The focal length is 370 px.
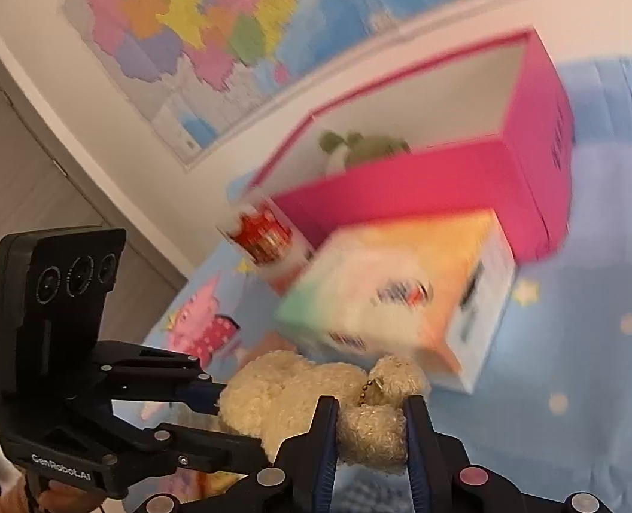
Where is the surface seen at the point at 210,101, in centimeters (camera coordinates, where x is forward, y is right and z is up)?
(61.5, -19.6, 28.3)

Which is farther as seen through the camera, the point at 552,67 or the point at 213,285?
the point at 213,285

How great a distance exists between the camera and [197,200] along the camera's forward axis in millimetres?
1005

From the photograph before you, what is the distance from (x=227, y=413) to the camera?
13.9 cm

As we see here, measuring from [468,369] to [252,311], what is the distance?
27.1 cm

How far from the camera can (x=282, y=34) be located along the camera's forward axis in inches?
16.37

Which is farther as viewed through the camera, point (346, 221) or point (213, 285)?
point (213, 285)

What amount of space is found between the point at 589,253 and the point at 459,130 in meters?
0.21

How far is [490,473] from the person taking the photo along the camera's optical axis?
6.4cm

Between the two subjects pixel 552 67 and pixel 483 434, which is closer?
pixel 483 434

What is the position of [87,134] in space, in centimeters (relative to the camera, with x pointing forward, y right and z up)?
(117.2, -88.7, 49.1)

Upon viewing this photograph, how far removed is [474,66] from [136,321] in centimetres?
150.5

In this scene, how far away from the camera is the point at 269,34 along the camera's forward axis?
0.43m

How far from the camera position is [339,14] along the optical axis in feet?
1.15

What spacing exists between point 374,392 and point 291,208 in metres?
0.19

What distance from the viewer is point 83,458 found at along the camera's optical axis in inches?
3.12

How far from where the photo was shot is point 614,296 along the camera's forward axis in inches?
5.58

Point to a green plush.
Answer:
[364,146]
